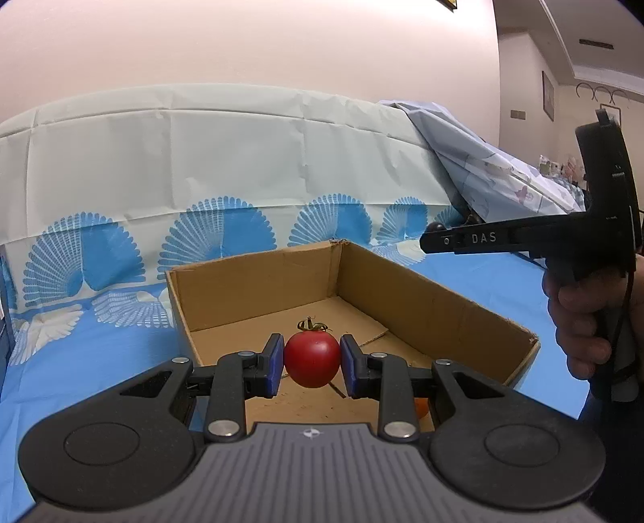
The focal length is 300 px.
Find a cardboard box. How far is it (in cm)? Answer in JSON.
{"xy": [229, 304], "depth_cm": 41.5}
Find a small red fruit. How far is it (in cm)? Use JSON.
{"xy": [312, 353], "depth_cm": 13.4}
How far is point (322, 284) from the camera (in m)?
0.495
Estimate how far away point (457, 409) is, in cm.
6.4
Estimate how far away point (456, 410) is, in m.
0.063
